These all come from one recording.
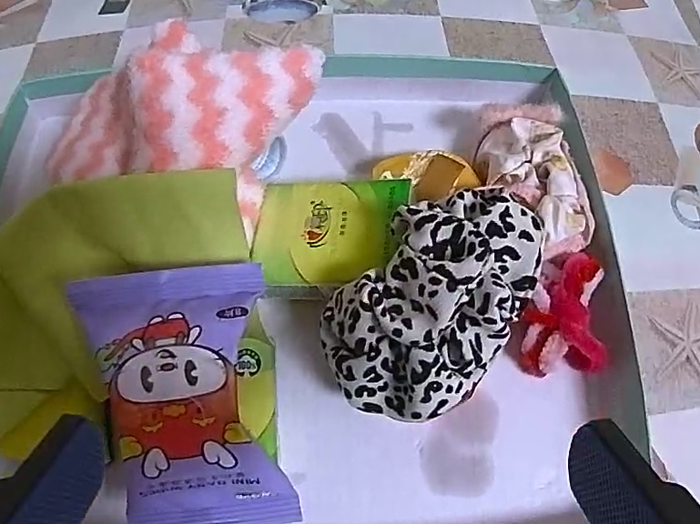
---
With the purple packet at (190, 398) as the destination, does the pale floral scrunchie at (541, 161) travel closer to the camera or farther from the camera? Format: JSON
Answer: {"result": "closer"}
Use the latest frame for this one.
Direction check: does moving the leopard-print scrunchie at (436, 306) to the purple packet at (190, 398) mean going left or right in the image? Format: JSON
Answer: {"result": "left"}
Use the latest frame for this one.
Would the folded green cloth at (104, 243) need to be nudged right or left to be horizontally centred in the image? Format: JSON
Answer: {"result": "right"}
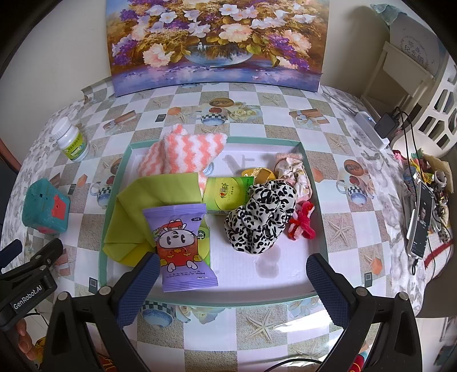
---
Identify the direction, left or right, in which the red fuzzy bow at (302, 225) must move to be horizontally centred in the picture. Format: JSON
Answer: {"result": "left"}
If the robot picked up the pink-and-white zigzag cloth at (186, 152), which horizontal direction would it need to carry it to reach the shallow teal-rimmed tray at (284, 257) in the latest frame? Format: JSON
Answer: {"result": "right"}
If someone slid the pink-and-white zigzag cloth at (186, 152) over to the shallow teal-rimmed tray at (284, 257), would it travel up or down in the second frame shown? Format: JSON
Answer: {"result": "down"}
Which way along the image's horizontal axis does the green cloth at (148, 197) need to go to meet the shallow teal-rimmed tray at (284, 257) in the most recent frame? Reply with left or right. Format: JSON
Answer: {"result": "right"}
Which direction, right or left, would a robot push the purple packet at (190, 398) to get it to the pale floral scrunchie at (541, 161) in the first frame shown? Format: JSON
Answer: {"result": "right"}
